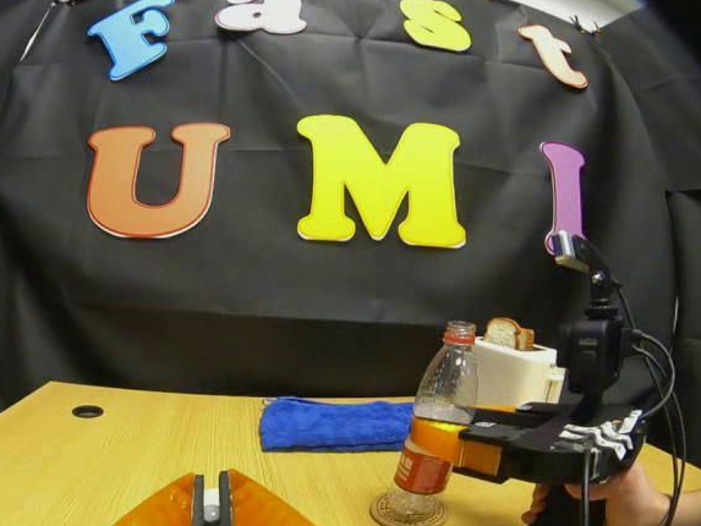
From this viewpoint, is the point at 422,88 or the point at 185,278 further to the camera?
the point at 422,88

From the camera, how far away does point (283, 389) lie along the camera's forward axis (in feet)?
2.28

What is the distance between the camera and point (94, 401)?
1.669 ft

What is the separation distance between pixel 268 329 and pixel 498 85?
90.3 cm

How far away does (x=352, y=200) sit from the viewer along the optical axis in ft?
2.47

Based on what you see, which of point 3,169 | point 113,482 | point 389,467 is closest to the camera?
point 113,482

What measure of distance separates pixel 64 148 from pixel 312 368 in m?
0.76

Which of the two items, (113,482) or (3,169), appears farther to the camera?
(3,169)

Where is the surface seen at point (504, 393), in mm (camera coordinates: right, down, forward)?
(273, 223, 588)

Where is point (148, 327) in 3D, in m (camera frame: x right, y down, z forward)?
(-0.373, 0.133, 0.647)

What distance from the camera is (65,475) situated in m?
0.28

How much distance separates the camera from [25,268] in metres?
0.61

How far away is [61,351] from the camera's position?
62.3cm

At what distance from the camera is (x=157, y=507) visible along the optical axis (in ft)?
0.30

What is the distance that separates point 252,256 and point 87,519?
1.839 ft

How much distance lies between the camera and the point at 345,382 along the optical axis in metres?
0.72

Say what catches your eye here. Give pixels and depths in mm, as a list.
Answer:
- coaster (409, 514): 320 mm
- wooden table (23, 480): 237 mm

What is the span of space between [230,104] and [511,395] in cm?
82.6
